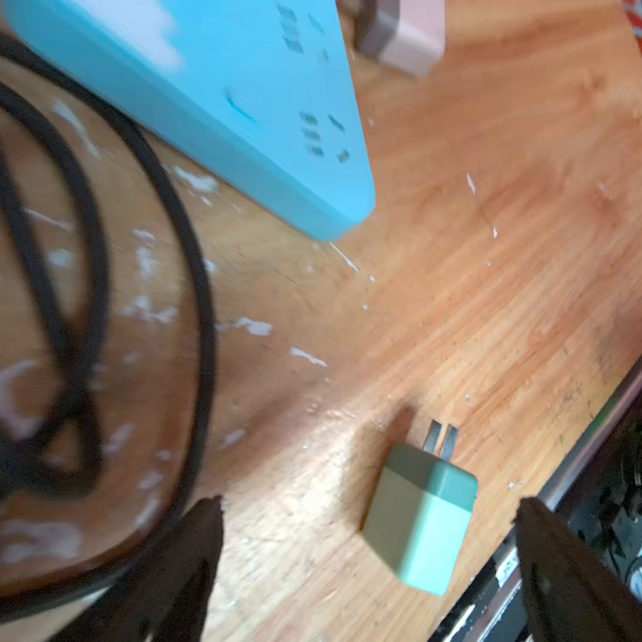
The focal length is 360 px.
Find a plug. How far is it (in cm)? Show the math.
Location: (423, 517)
Endpoints: (377, 488), (470, 518)
Apparent size = sqrt((470 - 377)^2 + (518 - 488)^2) = 98 px
Real size: about 4.3 cm
Distance = focal length * real size / apparent size = 360 * 4.3 / 98 = 15.8 cm
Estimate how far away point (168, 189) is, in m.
0.147
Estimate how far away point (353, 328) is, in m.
0.185
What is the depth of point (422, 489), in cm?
15.0
